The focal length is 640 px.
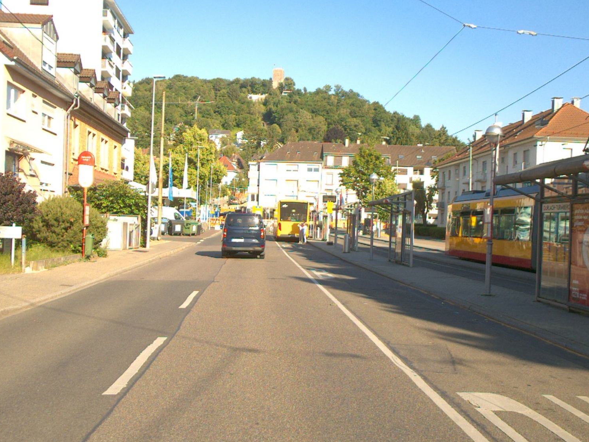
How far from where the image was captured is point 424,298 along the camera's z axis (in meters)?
14.5

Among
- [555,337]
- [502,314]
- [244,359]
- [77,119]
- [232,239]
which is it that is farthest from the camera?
[77,119]

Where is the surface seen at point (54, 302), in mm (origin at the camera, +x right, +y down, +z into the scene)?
(-4754, 1532, 12526)

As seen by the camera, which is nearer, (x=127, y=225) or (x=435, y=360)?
(x=435, y=360)

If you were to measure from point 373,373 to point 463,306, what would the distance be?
23.3 ft

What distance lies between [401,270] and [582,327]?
39.6ft

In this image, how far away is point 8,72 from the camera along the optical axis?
84.9 feet

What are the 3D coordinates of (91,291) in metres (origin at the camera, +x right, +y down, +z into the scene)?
(-4.63, 1.54, 14.50)

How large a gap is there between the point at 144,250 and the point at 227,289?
1707 cm

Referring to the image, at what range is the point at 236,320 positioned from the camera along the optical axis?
10.6 meters

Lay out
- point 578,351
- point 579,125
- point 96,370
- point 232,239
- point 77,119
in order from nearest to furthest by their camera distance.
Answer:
point 96,370, point 578,351, point 232,239, point 77,119, point 579,125

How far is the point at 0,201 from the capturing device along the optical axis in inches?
714

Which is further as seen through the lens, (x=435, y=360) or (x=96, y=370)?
(x=435, y=360)

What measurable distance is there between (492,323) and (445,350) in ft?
10.6

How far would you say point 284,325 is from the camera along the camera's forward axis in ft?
32.4

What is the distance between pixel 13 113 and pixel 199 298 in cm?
1769

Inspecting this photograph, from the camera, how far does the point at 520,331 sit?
10167 millimetres

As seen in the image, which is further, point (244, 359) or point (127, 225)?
point (127, 225)

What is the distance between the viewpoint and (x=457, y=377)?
6.93 m

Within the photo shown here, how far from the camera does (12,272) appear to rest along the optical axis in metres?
17.4

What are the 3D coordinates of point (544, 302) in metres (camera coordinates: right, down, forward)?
(5.06, 1.57, 13.13)

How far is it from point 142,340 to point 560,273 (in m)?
8.49

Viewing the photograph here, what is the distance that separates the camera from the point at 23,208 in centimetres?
1888
